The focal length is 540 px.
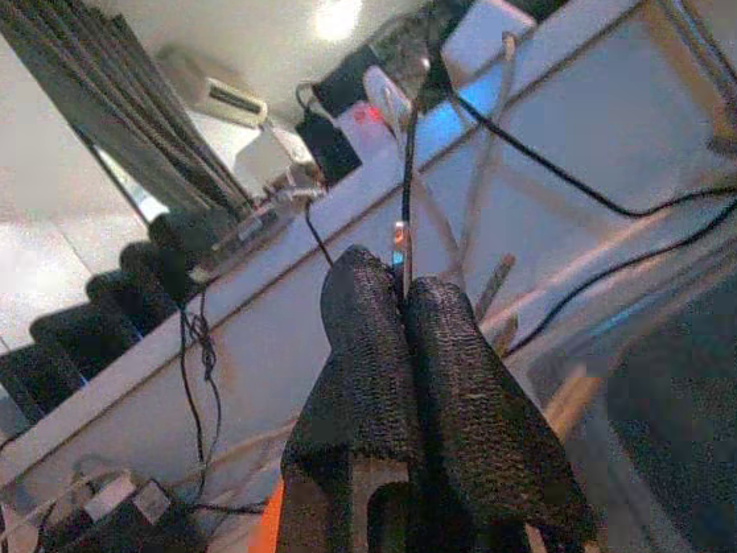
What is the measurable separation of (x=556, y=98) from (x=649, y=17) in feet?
0.31

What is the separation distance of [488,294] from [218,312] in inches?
11.28

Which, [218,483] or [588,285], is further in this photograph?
[218,483]

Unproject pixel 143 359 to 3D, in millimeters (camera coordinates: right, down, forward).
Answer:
(-241, 89, 560)

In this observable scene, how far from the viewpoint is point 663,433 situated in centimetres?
34.9

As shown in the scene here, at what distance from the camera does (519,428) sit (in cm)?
6.4

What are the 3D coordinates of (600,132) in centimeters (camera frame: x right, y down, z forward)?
(19.8, -12.3, 45.2)

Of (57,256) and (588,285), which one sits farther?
(57,256)

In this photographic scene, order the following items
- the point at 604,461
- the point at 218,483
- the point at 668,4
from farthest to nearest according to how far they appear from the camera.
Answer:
the point at 218,483 > the point at 668,4 > the point at 604,461

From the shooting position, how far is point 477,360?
72mm

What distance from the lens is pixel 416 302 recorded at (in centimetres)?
9.0

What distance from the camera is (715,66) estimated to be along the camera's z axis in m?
0.40

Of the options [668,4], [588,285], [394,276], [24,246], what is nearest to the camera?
[394,276]

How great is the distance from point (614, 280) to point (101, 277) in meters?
0.57

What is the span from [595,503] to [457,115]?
0.32 meters

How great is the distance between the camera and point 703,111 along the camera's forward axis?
1.440ft

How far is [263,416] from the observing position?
1.810ft

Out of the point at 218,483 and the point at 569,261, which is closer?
the point at 569,261

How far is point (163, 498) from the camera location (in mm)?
555

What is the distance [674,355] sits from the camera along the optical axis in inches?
15.06

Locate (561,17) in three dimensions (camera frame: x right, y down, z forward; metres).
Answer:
(0.159, -0.214, 0.435)

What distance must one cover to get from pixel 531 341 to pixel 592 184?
14.9cm

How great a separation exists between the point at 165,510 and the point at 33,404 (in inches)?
9.60
